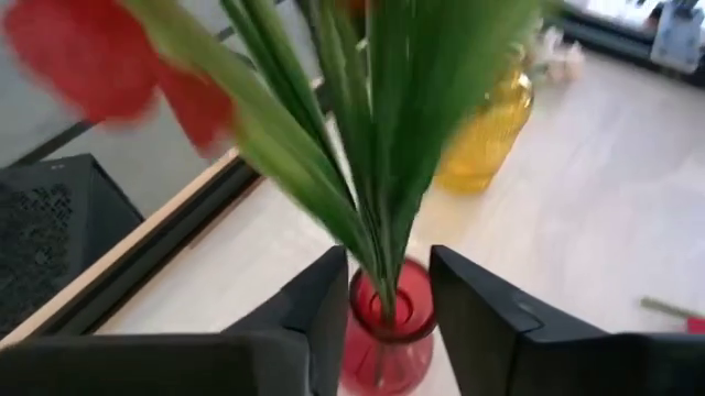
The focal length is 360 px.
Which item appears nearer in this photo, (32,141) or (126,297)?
(126,297)

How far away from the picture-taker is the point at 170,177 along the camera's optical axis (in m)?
1.374

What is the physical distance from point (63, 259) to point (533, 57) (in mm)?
724

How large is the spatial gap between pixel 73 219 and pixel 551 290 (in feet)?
2.303

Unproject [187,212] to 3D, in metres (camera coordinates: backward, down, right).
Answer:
(-0.288, 0.009, -0.136)

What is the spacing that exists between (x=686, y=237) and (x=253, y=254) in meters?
0.381

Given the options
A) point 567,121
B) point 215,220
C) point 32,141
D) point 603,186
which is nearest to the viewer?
point 215,220

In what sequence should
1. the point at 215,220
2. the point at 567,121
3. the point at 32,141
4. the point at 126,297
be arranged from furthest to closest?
the point at 32,141, the point at 567,121, the point at 215,220, the point at 126,297

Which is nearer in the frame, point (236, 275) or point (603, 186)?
point (236, 275)

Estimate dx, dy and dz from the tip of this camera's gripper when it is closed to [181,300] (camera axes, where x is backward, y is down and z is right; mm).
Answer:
(-153, 55, -139)

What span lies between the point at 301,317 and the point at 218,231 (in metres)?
0.254

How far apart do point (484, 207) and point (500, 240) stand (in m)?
0.035

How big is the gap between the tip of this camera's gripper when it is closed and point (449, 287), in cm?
2.6

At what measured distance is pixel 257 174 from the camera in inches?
12.86

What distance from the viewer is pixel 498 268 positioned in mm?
291

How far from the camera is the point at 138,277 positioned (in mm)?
262

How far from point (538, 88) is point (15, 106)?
6.770ft

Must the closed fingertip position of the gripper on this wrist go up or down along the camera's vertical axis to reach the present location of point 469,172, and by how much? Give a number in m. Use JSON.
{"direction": "up", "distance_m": 0.044}

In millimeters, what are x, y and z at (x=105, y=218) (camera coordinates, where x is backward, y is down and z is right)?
(-651, 32, -462)

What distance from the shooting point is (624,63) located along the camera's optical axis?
1.531ft

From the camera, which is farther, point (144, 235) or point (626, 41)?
point (626, 41)

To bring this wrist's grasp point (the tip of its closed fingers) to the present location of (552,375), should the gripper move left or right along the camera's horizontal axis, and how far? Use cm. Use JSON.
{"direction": "right", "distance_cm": 1.8}

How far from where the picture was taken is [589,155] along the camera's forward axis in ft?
1.210

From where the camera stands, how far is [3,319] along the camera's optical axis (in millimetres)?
492

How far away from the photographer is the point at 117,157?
1419mm

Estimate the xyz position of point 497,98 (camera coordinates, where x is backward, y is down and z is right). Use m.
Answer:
(-0.255, -0.074, 0.101)

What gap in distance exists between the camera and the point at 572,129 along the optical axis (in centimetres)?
39.0
